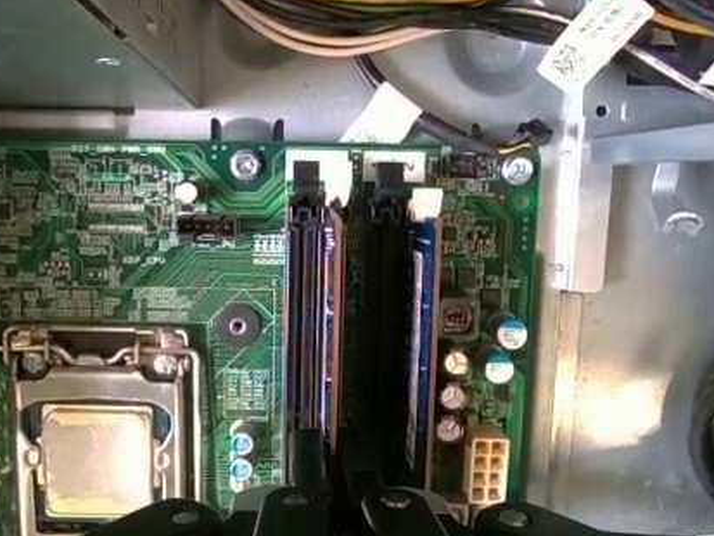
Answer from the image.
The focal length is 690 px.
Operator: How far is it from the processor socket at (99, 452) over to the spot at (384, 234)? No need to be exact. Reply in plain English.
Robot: The spot at (384, 234) lies at a distance from the processor socket at (99, 452) of about 10 centimetres.
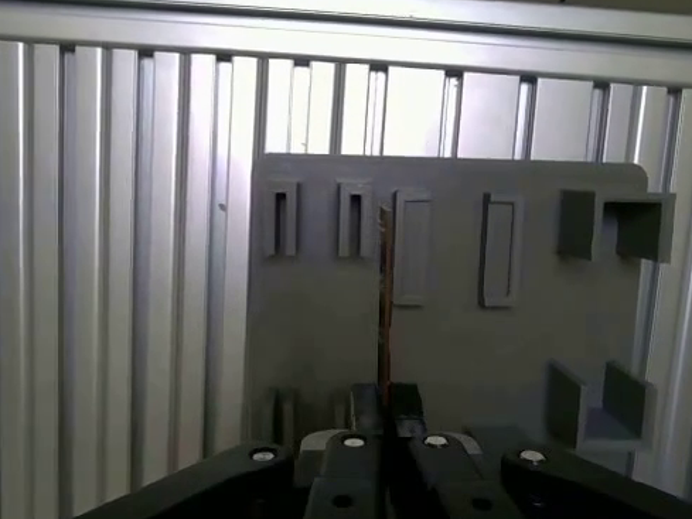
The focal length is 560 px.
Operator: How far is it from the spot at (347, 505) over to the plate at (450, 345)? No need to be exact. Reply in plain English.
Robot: The plate at (450, 345) lies at a distance from the spot at (347, 505) of about 21 centimetres.
